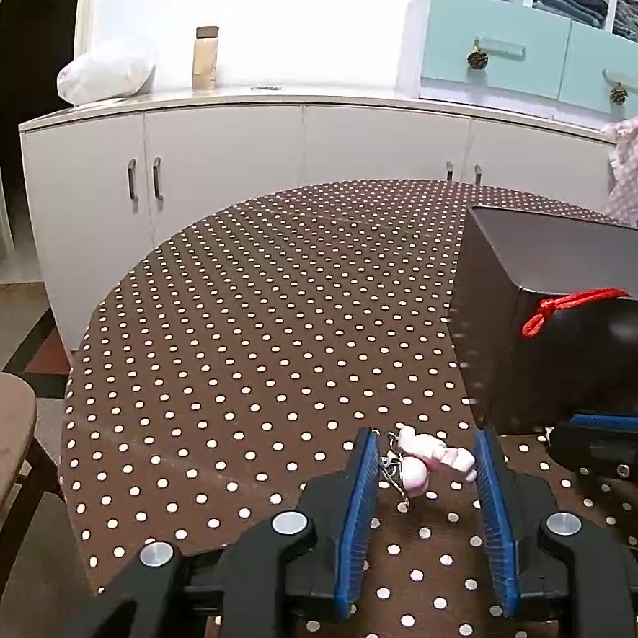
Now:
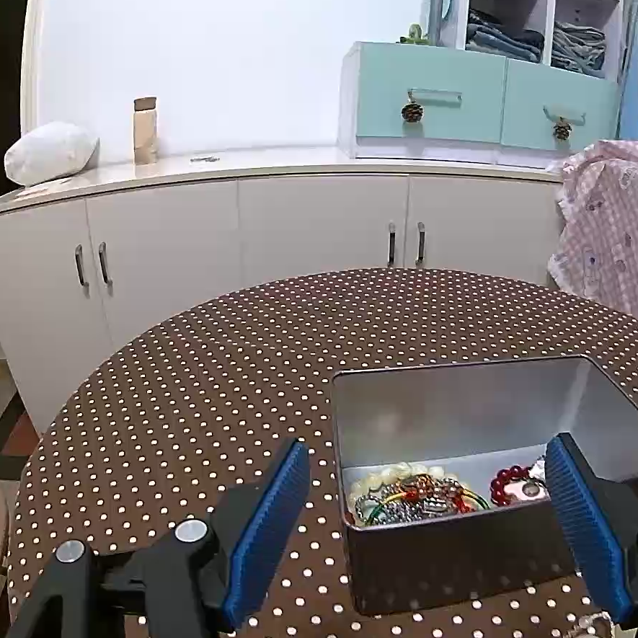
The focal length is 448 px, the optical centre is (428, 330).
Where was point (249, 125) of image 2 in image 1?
[309, 61]
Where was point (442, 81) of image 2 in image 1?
[507, 34]
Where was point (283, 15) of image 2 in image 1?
out of view
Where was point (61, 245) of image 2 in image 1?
[114, 159]
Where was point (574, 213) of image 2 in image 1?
[624, 174]
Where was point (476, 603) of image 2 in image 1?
hidden
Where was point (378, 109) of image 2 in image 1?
[444, 53]
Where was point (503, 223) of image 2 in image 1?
[556, 175]
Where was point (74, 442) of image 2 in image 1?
[158, 284]
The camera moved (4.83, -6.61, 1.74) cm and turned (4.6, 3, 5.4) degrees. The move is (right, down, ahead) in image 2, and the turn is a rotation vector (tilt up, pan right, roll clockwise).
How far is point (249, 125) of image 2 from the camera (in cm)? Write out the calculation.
Same point in image 1: (309, 61)
Lens distortion: too large to triangulate
Depth by eye ≈ 116.3 cm
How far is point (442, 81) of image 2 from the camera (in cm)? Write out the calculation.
Same point in image 1: (507, 34)
Lens distortion: too large to triangulate
Depth by eye ≈ 94.8 cm
